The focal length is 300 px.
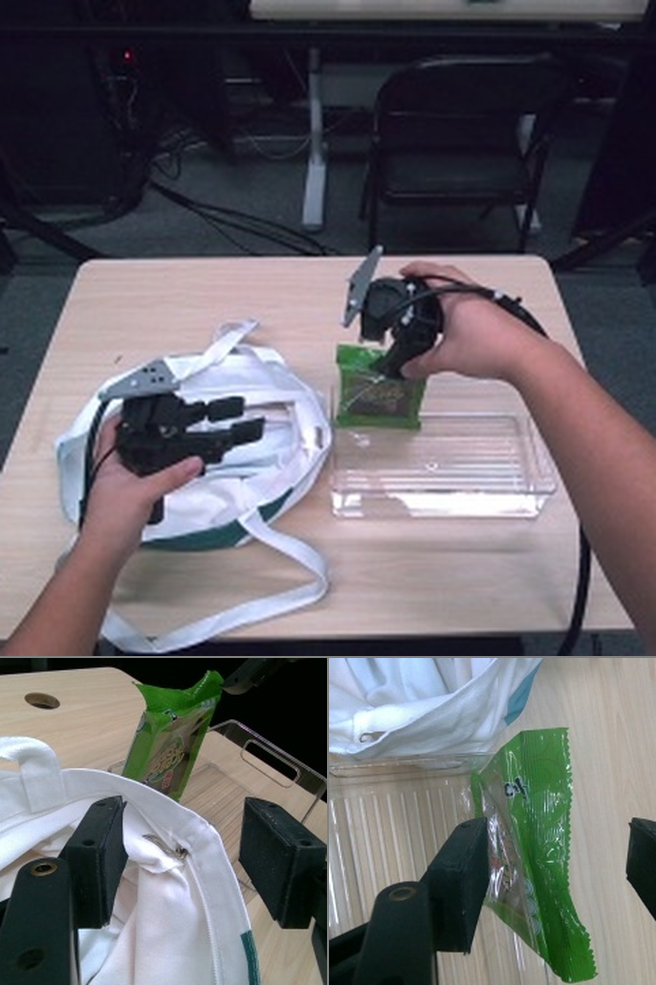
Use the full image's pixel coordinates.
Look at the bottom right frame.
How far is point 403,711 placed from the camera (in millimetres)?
191

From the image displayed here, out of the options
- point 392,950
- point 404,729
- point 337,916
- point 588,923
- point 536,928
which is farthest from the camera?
point 588,923

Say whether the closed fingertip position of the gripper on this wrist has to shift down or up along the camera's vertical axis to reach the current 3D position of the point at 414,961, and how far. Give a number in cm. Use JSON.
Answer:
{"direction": "down", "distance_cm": 1.7}

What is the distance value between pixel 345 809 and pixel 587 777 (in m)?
0.221

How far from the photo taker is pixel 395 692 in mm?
240

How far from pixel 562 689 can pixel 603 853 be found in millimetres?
174

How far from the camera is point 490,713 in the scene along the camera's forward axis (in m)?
0.197

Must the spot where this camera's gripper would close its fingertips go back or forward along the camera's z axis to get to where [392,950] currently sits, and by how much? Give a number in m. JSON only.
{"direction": "back", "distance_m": 0.056}

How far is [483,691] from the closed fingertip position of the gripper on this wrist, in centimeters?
10.7

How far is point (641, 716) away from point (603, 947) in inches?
10.14

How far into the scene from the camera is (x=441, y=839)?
267 mm

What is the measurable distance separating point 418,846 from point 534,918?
0.495 ft

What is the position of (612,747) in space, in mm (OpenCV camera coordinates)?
(130, -80, 303)

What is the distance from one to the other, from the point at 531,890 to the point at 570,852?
16.6 cm

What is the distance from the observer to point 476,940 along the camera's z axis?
0.894ft

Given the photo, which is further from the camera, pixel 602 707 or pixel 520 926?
pixel 602 707

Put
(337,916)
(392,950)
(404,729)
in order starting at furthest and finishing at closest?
(337,916)
(404,729)
(392,950)

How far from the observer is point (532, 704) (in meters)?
0.285

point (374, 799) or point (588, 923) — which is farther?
point (588, 923)

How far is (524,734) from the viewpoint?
13.3cm

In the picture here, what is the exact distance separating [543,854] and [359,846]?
0.176 metres

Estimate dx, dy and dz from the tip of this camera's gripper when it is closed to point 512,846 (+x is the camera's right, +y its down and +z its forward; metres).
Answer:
(-0.014, 0.006, 0.040)

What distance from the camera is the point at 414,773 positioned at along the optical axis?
10.35 inches

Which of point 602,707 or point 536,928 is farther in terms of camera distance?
point 602,707

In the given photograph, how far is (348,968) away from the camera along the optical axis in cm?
6.5

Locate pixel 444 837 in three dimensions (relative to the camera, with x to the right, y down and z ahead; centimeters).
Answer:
(-4.1, 1.4, 26.8)

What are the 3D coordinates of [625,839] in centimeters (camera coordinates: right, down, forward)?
(14.5, 2.0, 30.6)
